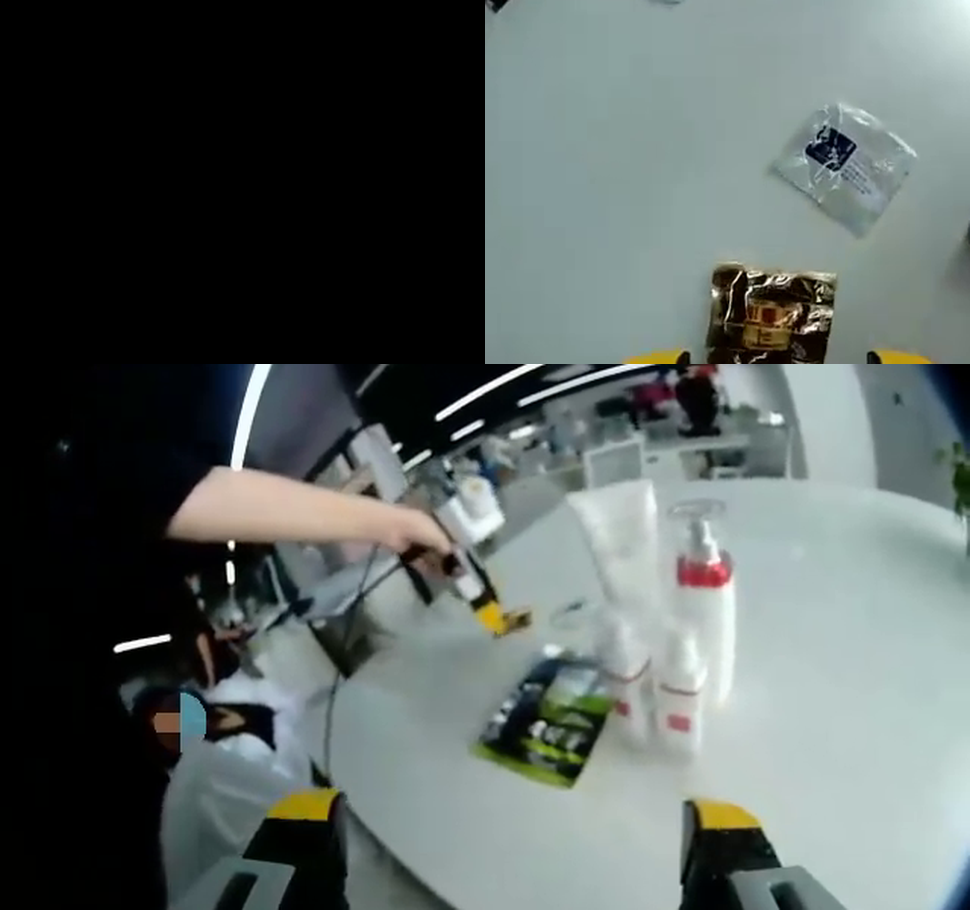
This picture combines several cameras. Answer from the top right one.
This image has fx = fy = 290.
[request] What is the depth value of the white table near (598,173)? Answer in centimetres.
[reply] Around 17.8 centimetres.
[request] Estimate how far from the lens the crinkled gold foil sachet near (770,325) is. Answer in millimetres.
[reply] I'd estimate 128 millimetres.
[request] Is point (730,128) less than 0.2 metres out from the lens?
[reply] yes
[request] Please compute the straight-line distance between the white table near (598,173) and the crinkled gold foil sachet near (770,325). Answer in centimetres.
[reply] Somewhere around 14.3 centimetres.
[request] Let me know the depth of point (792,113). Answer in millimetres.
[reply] Its depth is about 162 millimetres.
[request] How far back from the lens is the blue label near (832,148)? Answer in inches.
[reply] The blue label near (832,148) sits about 5.9 inches away.
